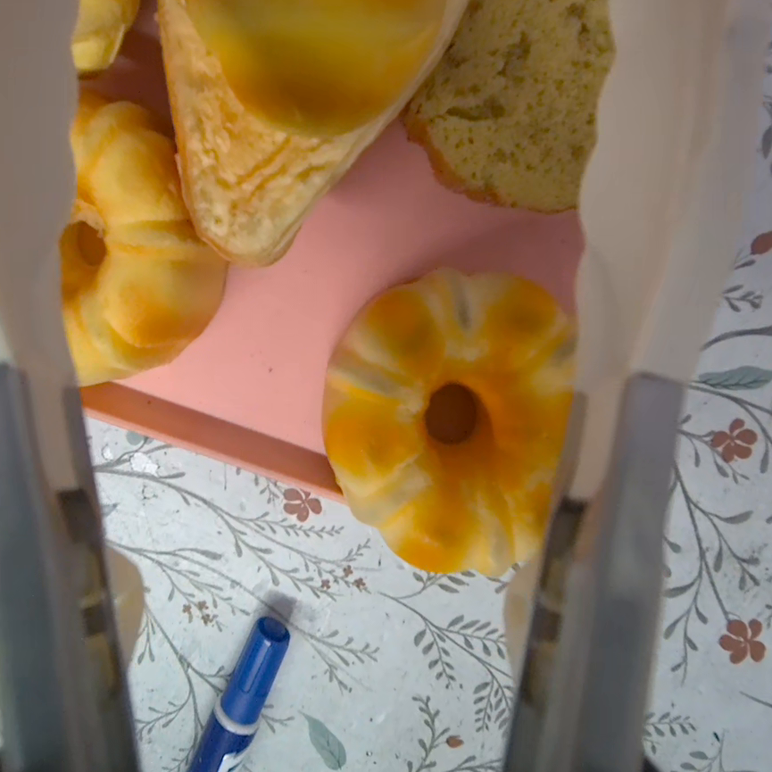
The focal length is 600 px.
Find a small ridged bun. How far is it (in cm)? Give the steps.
Location: (455, 358)
Opposite edges: (423, 569), (465, 275)
Apparent size = √((465 − 423)² + (569 − 275)²) = 297 px
True size ≈ 8.0 cm
Distance from the camera = focal length × true size ÷ apparent size = 600 × 8.0 ÷ 297 = 16.2 cm
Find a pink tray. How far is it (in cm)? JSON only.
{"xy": [235, 398], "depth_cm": 22.0}
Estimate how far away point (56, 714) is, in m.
0.057
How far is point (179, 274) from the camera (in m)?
0.175
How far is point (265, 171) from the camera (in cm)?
15.7
